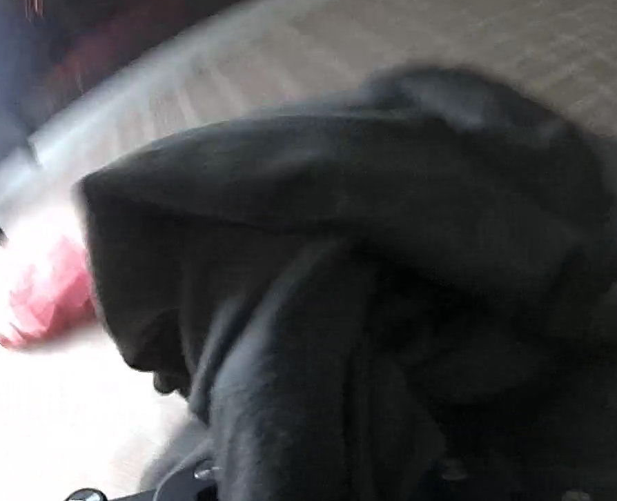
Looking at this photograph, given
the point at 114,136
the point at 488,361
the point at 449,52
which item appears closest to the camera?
the point at 488,361

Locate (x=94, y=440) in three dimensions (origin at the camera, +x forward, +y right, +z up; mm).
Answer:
(212, -129, -110)

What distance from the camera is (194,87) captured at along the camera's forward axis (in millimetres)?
447

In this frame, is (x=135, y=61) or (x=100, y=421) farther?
(x=135, y=61)

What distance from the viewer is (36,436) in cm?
22.9

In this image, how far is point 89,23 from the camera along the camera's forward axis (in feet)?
1.505

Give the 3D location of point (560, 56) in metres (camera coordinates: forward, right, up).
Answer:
(0.280, 0.204, 0.165)

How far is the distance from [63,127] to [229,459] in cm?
59.5

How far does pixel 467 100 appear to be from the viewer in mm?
143

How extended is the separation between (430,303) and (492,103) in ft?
0.283

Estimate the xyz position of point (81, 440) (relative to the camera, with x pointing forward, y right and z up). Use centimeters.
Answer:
(21.5, -14.2, -11.3)

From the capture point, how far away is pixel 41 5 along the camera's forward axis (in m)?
0.410

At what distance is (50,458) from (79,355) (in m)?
0.075

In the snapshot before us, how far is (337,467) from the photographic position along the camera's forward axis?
0.220 ft

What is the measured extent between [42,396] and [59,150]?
1.282 feet

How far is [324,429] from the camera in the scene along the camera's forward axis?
7.1cm

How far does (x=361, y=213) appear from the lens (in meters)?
0.094

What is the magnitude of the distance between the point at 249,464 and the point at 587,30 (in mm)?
433

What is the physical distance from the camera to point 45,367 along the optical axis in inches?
10.40

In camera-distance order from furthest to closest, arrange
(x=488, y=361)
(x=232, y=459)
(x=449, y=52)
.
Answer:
(x=449, y=52) → (x=488, y=361) → (x=232, y=459)

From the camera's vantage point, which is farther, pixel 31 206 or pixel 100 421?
pixel 31 206

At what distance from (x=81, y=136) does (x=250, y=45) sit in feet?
0.832

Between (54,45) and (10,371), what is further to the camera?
(54,45)
